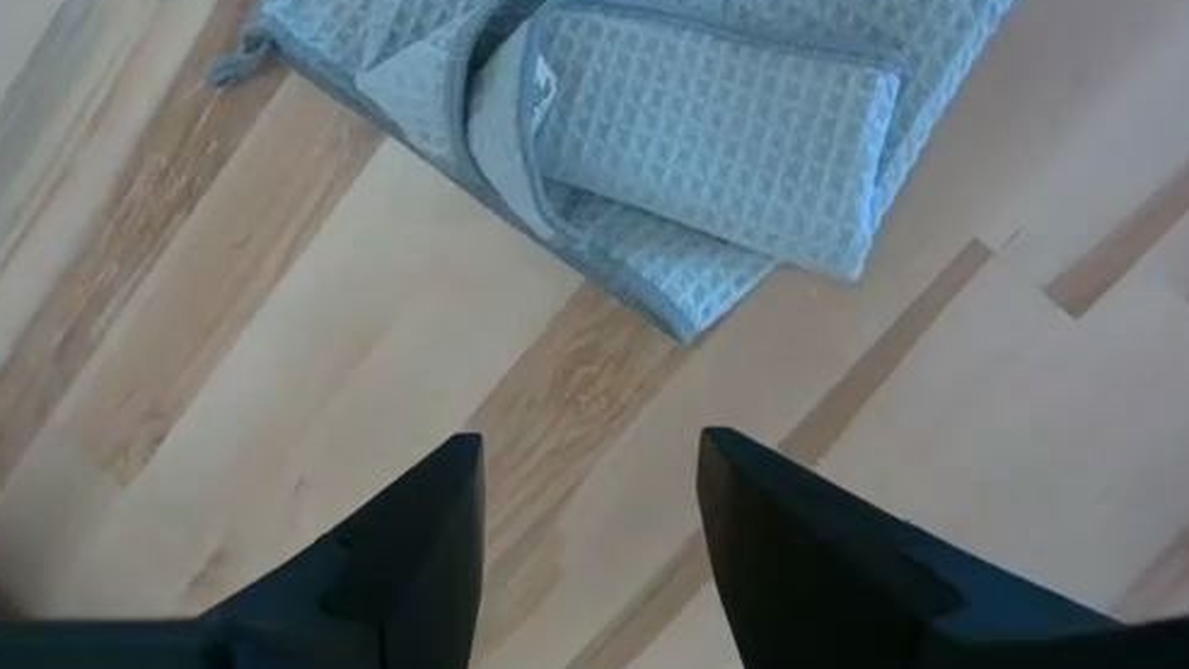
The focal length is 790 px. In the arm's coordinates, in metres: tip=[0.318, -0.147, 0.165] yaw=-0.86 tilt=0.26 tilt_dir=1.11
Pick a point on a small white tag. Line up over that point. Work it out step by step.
Small white tag: pixel (542, 95)
Where the gripper would land: (595, 331)
Error right in the image ≈ -0.018 m
Error up in the image ≈ 0.082 m
Image right, in the arm's axes = (cos(yaw), sin(yaw)) = (cos(-0.86), sin(-0.86)) = (0.652, -0.758)
Image up, in the arm's axes = (-sin(yaw), cos(yaw)) = (0.758, 0.652)
Move = error right × image right + error up × image up = -0.018 × (0.652, -0.758) + 0.082 × (0.758, 0.652) = (0.050, 0.067) m
Target = tip + move = (0.318, -0.147) + (0.050, 0.067) = (0.368, -0.080) m
Distance to move = √(0.050² + 0.067²) = 0.084 m
Lined up before the move (within 0.02 m)? 0.084 ≥ 0.02, so no
